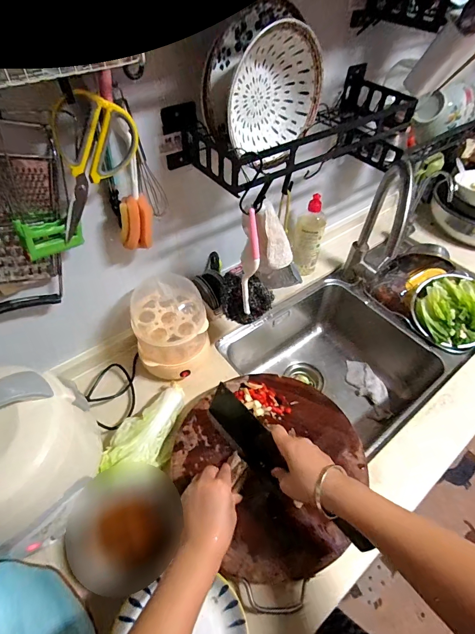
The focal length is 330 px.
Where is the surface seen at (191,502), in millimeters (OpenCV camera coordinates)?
(-58, 237, 426)

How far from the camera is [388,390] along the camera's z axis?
2.967 ft

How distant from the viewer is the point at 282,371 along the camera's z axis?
95.6cm

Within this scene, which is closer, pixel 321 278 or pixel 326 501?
pixel 326 501

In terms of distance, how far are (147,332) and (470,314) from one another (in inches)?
28.89

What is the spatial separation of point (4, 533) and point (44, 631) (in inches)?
6.47

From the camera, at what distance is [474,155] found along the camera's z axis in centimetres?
110.2

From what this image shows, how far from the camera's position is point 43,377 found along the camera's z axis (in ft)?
1.547

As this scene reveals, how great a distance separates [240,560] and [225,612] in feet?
0.215

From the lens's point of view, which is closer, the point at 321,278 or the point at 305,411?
the point at 305,411

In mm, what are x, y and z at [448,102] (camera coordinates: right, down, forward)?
(483, -489, 763)

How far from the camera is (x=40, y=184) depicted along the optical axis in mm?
438

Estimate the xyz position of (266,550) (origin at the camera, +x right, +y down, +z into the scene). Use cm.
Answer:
(4.2, 33.6, 48.1)

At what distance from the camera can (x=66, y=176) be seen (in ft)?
1.511

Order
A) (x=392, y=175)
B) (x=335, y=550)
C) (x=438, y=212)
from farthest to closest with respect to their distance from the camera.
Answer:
1. (x=438, y=212)
2. (x=392, y=175)
3. (x=335, y=550)

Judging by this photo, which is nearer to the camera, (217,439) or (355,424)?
(217,439)

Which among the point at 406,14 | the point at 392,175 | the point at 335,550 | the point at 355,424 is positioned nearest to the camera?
the point at 335,550

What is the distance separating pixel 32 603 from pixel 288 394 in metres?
0.481

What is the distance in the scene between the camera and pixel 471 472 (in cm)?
135.0

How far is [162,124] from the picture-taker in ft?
1.667

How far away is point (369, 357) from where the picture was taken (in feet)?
3.119

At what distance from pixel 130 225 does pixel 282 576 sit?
22.03 inches

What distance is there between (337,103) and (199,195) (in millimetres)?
357
